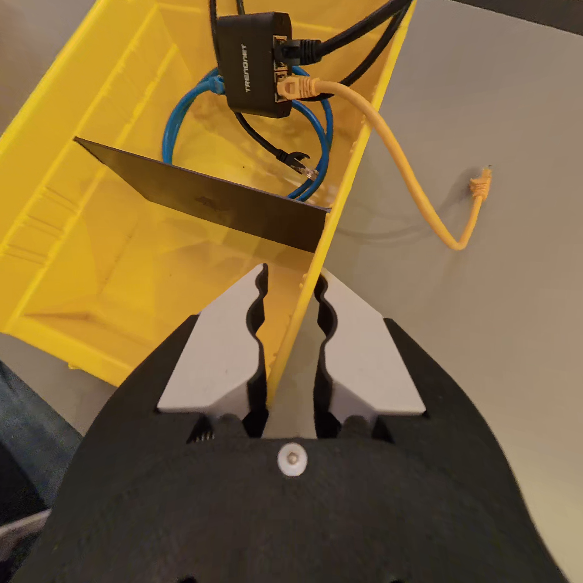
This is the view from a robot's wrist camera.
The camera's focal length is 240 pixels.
Query: What distance separates the black divider @ (220, 202) from the camera?
Result: approximately 18.3 cm
Query: What's the length of the vector from the loose plug @ (293, 161) to the point at (325, 153)?
Result: approximately 2.7 cm
Query: Depth ordering question: the loose plug @ (293, 161) in front of the black switch @ (252, 66) relative to the camera?
Result: no
Query: At what distance from the camera does the point at (542, 414) appear?
Result: approximately 17.5 cm
Query: How far from the camera would you say the yellow bin @ (79, 132) is?
Result: approximately 17.6 cm
Query: Depth of the point at (368, 88) from the viewer?
Result: approximately 19.1 cm
Query: In three-dimensional space, how far apart are the point at (376, 245) and the black switch @ (252, 66)?
Result: approximately 15.8 cm
Query: Which one is closer up, the point at (8, 404) or the point at (325, 153)?
Result: the point at (325, 153)
